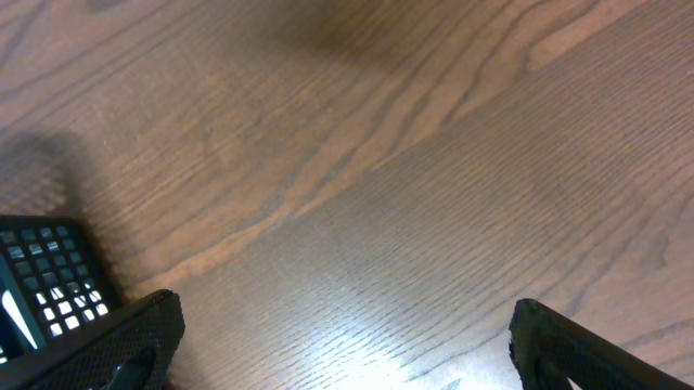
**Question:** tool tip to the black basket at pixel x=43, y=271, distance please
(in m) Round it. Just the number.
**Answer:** 0.27

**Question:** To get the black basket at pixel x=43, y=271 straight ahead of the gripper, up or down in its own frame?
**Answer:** down

